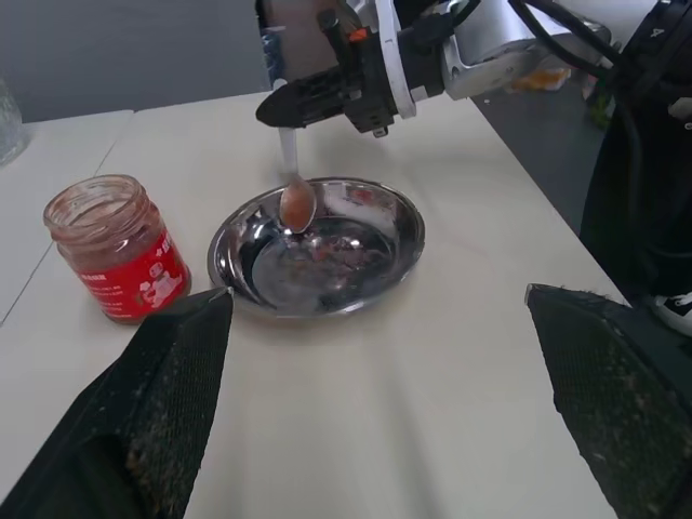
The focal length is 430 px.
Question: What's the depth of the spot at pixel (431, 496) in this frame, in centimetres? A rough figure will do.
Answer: 18 cm

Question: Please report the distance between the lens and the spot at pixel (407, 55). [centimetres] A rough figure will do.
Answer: 28 cm

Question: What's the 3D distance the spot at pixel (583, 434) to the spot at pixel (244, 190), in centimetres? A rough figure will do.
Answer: 34 cm

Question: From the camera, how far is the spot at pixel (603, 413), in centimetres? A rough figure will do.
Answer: 7 cm

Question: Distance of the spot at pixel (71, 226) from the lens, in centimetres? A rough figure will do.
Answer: 22 cm

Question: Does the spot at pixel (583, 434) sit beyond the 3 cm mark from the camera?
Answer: yes

